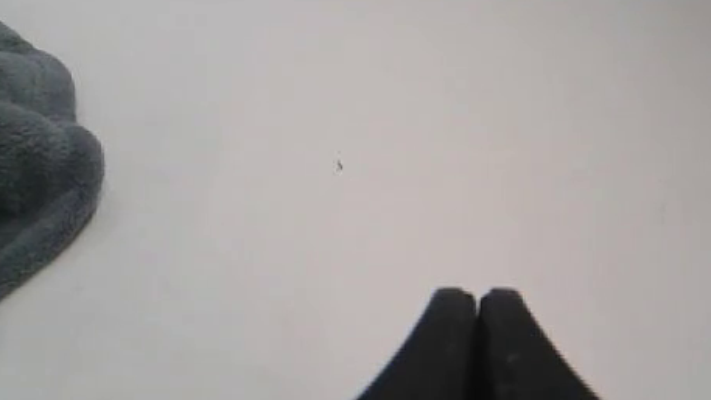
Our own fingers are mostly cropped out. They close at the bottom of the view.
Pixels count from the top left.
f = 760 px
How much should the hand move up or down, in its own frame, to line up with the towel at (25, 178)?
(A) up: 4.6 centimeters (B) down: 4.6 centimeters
B
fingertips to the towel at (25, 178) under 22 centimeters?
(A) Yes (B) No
B
